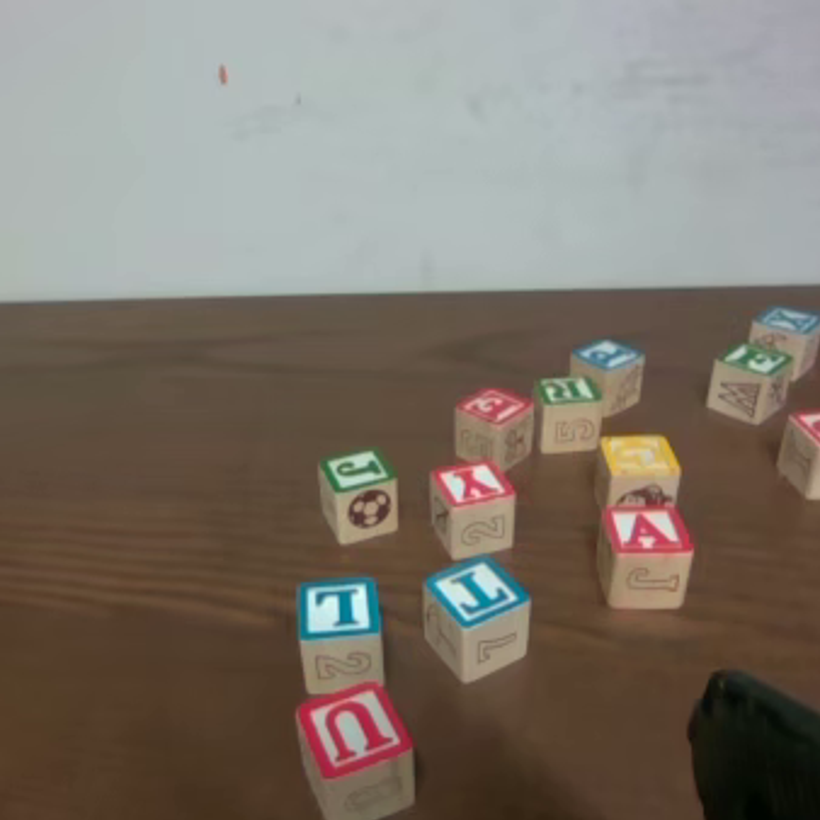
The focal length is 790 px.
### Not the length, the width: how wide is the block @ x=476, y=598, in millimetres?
42 millimeters

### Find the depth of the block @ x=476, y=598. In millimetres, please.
293 millimeters

